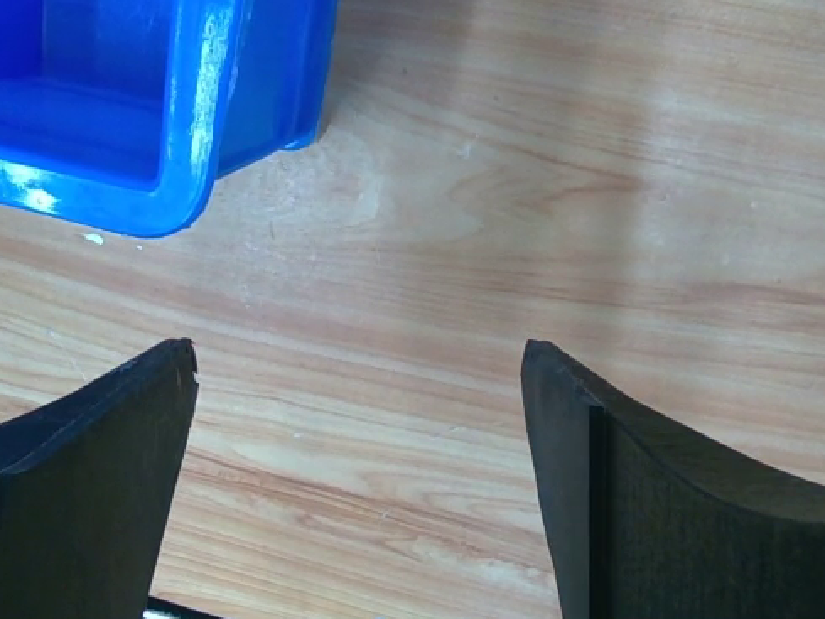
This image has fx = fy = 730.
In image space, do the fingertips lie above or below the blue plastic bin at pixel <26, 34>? Below.
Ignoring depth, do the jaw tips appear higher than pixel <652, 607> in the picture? Yes.
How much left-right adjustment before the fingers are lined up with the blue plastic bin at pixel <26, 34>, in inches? Left by 3.8 in.
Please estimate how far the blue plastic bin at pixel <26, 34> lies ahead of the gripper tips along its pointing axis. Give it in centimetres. 9.9 cm.
